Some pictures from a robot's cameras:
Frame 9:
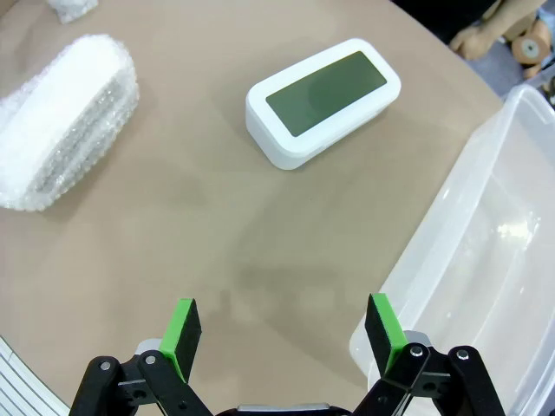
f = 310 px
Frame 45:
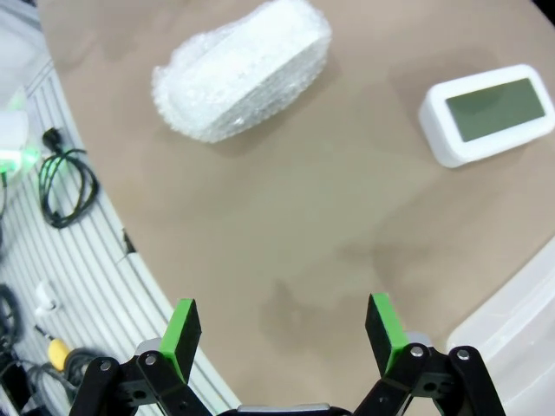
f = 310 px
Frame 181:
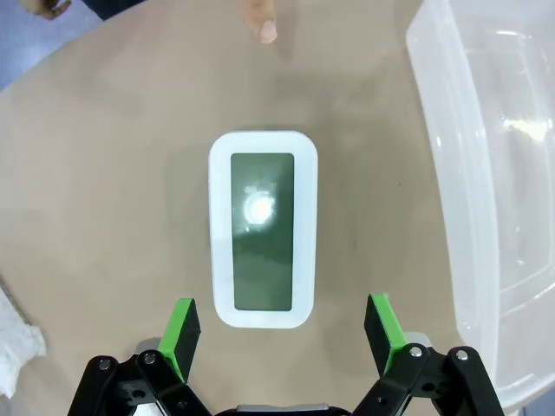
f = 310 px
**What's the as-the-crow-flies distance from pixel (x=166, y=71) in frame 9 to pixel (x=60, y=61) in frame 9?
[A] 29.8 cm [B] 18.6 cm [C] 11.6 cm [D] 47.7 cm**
C

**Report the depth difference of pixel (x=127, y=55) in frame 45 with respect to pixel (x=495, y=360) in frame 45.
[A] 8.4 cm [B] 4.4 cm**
A

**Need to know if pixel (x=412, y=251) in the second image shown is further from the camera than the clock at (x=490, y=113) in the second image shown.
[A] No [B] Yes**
B

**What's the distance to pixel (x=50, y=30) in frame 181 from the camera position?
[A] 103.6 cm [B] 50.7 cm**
A

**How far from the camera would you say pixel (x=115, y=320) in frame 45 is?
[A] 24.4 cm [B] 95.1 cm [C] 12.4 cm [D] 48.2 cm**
D

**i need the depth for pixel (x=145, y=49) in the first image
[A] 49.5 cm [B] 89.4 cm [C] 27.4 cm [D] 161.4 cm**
C

